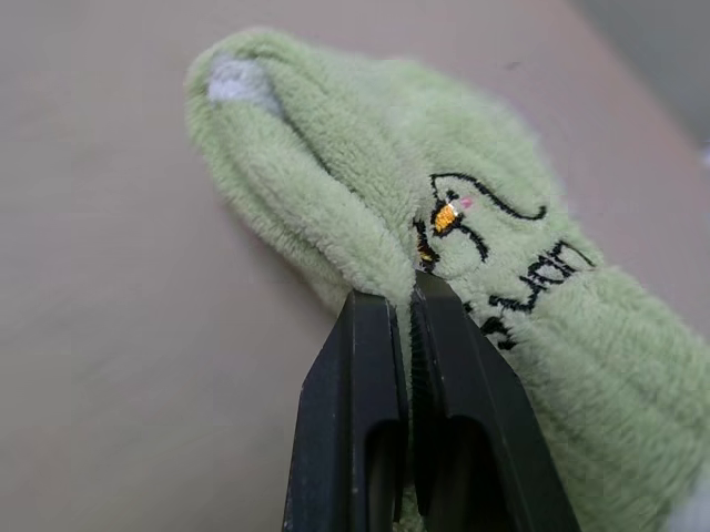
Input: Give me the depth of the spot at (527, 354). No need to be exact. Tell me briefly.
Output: Seen from the camera, the spot at (527, 354) lies at a depth of 9 centimetres.
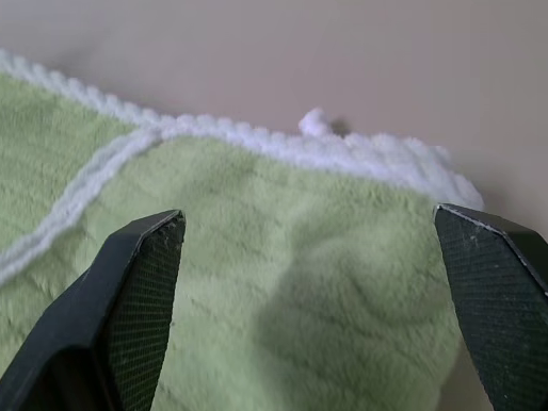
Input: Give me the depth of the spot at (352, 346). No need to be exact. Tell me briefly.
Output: Seen from the camera, the spot at (352, 346) lies at a depth of 10 centimetres.
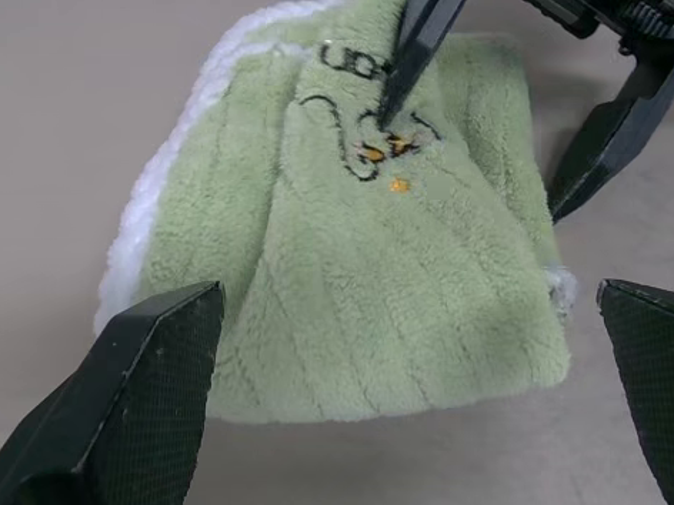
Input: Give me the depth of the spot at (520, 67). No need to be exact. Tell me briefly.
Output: Seen from the camera, the spot at (520, 67) lies at a depth of 20 centimetres.
